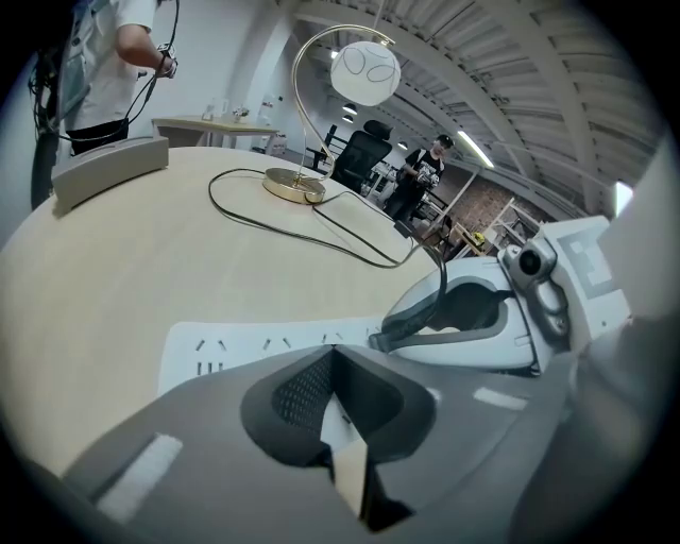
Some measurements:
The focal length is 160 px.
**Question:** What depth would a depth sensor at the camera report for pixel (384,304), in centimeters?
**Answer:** 20.7

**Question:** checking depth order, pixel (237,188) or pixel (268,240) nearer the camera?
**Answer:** pixel (268,240)

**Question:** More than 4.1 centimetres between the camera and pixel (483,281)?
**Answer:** yes

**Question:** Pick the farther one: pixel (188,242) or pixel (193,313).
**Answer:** pixel (188,242)

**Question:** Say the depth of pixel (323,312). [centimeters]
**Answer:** 15.8

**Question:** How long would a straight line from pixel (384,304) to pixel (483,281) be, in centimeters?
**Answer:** 12.8

